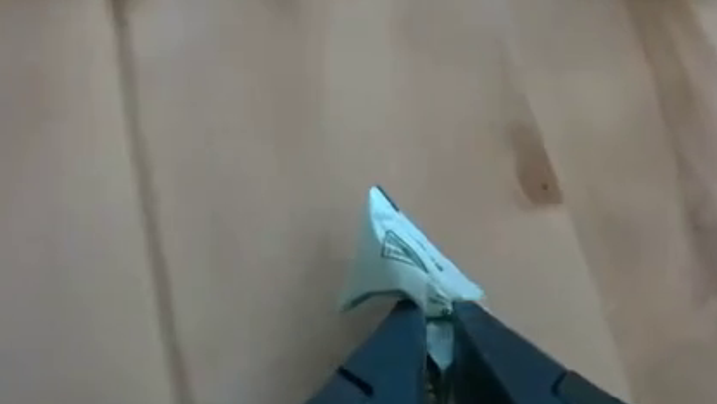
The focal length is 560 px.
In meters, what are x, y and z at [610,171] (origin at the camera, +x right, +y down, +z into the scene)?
(0.058, -0.007, 0.126)

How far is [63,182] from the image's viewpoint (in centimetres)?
11.9

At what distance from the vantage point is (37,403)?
10.4 centimetres

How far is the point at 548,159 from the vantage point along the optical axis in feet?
0.414

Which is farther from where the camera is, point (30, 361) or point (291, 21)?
point (291, 21)

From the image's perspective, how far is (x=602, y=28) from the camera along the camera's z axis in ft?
0.456

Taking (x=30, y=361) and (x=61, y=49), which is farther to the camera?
(x=61, y=49)

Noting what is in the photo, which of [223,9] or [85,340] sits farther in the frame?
[223,9]

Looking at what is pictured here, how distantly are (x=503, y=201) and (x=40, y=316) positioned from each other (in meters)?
0.095

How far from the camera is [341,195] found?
0.396 ft

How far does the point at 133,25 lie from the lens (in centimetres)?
13.2

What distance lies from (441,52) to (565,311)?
6.5 centimetres

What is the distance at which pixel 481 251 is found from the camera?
0.118 metres

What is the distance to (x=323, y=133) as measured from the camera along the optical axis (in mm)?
125

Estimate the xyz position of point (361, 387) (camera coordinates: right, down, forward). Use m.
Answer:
(0.001, 0.023, 0.069)

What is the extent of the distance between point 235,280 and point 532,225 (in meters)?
0.064

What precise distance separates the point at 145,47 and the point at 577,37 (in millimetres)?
101

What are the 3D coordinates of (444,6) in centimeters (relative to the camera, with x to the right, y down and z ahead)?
(2.1, -4.7, 13.8)

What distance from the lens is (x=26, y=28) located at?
0.130 m

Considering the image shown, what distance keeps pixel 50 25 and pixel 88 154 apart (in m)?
0.033

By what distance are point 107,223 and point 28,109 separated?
31 mm
